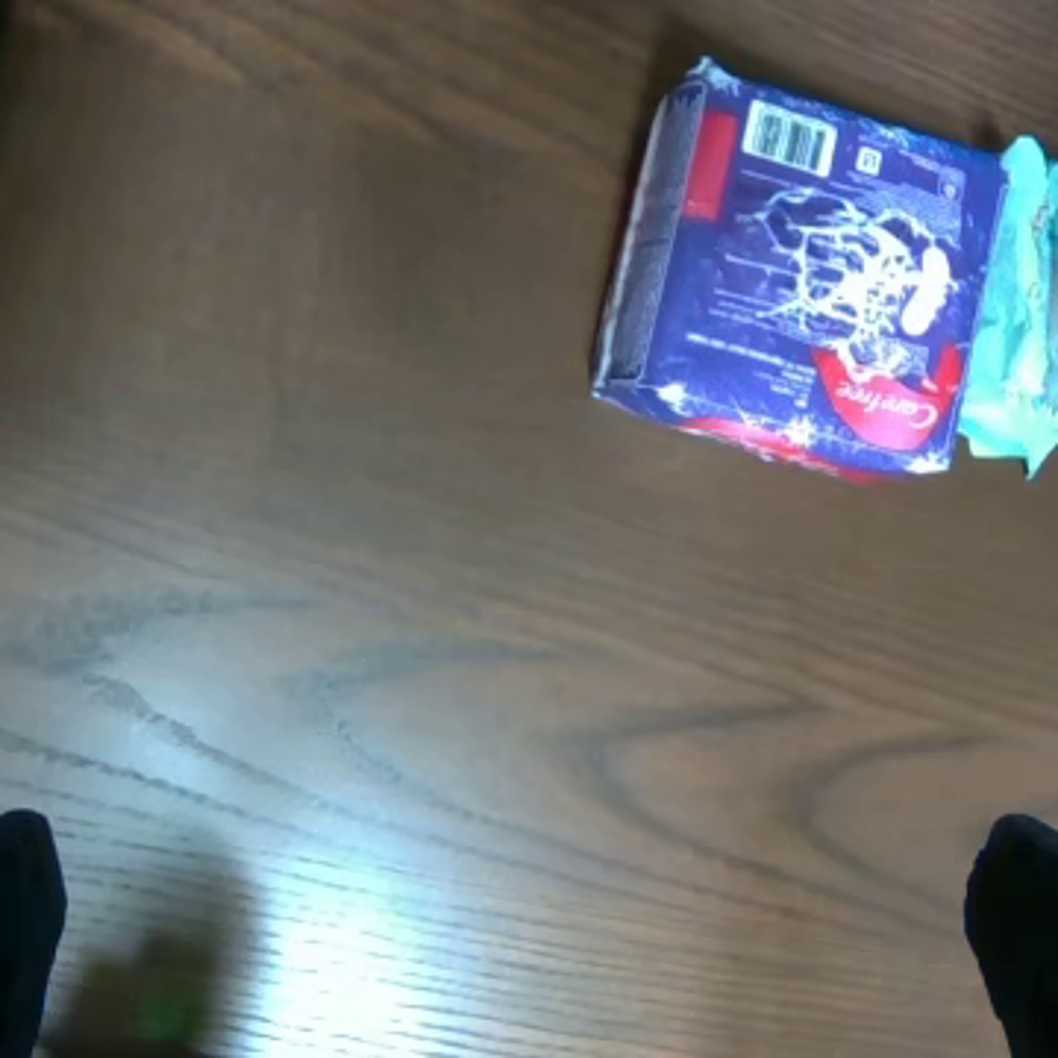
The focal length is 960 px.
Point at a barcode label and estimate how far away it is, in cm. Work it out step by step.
Pixel: (789, 136)
Edge pixels: (748, 125), (833, 152)
Apparent size = sqrt((833 - 748)**2 + (152 - 125)**2) = 89 px
Physical size ~ 3.1 cm
Depth = focal length * physical size / apparent size = 960 * 3.1 / 89 = 33.4 cm
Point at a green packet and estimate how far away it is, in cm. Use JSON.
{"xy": [1038, 348], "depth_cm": 36.5}
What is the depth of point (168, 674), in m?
0.359
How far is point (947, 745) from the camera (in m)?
0.420
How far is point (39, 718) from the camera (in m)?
0.351
